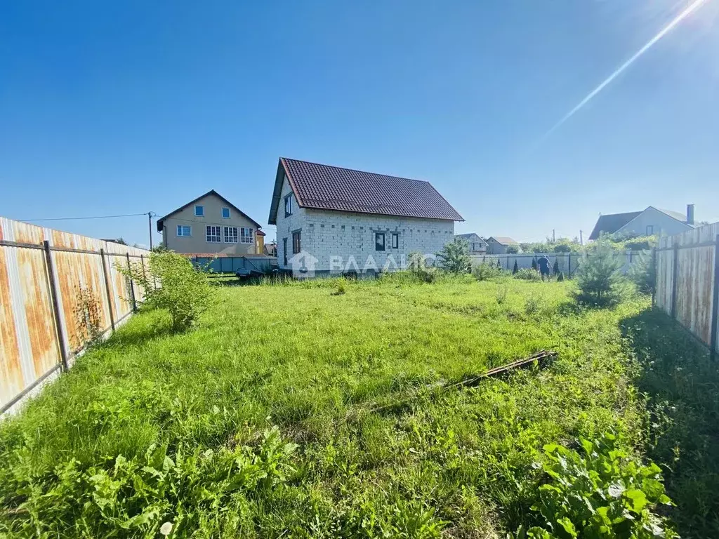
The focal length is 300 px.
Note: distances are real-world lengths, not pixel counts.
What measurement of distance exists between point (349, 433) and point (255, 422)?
86 cm

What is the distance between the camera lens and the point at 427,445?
248 cm

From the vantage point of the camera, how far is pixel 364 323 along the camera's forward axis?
6238 millimetres

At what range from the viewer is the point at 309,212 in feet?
54.2

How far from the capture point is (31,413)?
2.68 metres

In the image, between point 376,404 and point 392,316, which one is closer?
point 376,404

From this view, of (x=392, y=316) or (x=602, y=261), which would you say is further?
(x=602, y=261)

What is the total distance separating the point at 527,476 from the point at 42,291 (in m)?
5.18

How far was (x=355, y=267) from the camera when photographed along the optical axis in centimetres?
1809

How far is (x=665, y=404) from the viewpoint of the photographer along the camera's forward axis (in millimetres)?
2918

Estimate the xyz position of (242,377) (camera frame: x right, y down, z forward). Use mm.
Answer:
(-1392, 1283, 3592)

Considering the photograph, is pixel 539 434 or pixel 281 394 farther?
pixel 281 394

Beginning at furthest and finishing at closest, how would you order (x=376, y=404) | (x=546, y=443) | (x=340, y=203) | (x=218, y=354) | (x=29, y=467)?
(x=340, y=203), (x=218, y=354), (x=376, y=404), (x=546, y=443), (x=29, y=467)

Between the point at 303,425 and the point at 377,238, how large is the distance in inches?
648

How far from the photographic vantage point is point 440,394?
328 cm

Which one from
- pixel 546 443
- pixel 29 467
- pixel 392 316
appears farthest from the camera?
pixel 392 316

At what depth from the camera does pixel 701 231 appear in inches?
174

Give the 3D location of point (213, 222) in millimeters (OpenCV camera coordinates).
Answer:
(-15324, -4887, 31578)

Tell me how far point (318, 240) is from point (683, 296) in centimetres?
1426

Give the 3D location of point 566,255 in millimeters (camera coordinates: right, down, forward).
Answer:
(12745, -841, 18531)

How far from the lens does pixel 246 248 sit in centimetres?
3403

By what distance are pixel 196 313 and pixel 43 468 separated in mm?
3993

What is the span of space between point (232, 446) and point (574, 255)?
68.2ft
